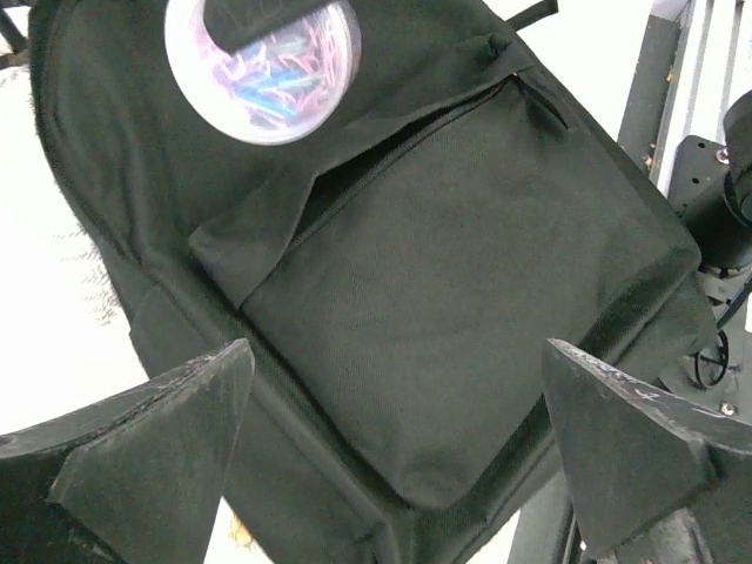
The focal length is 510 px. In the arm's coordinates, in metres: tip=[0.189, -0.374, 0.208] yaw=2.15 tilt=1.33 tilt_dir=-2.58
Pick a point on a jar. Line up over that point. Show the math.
Jar: pixel (262, 65)
Where the gripper would land: (376, 419)
Error right in the image ~ -0.042 m
Error up in the image ~ 0.081 m
Image right, in the arm's axes = (cos(yaw), sin(yaw)) = (cos(2.15), sin(2.15)) = (-0.547, 0.837)
Image up, in the arm's axes = (-sin(yaw), cos(yaw)) = (-0.837, -0.547)
Move = error right * image right + error up * image up = -0.042 * (-0.547, 0.837) + 0.081 * (-0.837, -0.547) = (-0.045, -0.079) m
Target = tip + move = (0.189, -0.374) + (-0.045, -0.079) = (0.144, -0.453) m
Length of the move = sqrt((-0.045)**2 + (-0.079)**2) = 0.091 m
Lined up before the move (within 0.02 m)? 0.091 >= 0.02, so no
